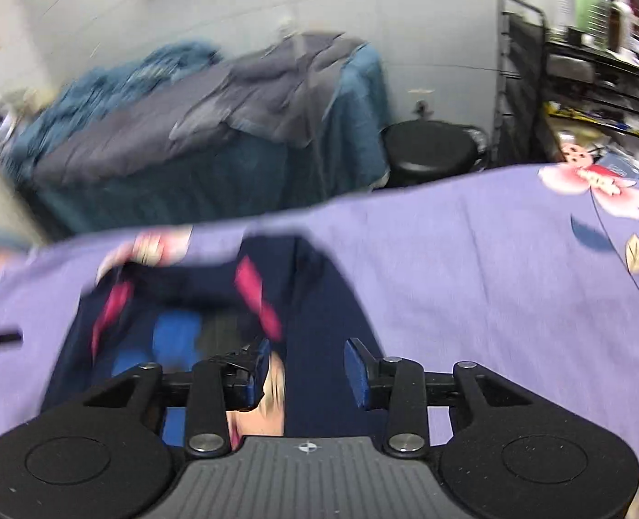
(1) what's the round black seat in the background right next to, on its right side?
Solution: the black shelf rack
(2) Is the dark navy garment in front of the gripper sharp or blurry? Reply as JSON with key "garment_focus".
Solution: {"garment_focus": "blurry"}
(3) Give the 3D distance separating the surface at 554,123 and the purple sheet seen at 492,281.
Solution: 62.0 cm
(4) Report the depth value at the surface at 566,368.
Solution: 20.4 cm
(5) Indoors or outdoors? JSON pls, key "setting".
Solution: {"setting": "indoors"}
(6) How far off is the surface at 396,65 from whoever took this picture?
Solution: 107.7 cm
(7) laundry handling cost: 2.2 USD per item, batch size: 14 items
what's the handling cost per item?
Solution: 2.2 USD
